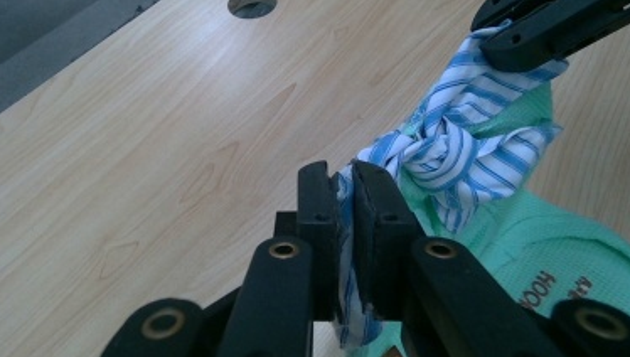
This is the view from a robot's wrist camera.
1. Compute the depth difference, the surface at <406, 58> minus the surface at <39, 312>.
A: 4.3cm B: 9.4cm
B
2. what depth is the surface at <223, 194> at
A: 25.1cm B: 50.9cm
A
3. Please tell me the depth of the surface at <349, 110> as seen from the camera.
A: 143.5cm B: 28.5cm C: 83.7cm D: 48.8cm
B
4. Distance of the surface at <349, 110> relative to the surface at <223, 194>?
A: 4.2cm B: 11.6cm C: 7.0cm
B
5. What's the depth of the surface at <507, 105> in this frame?
A: 8.1cm B: 12.9cm
B
6. What depth would a depth sensor at the camera report for the surface at <379, 216>?
A: 7.6cm B: 4.7cm
A
7. The surface at <196, 142> is less than 16cm from camera, true?
A: No B: Yes
A
8. Straight-line distance, the surface at <196, 142> to the surface at <406, 58>?
A: 39.7cm B: 18.8cm
B
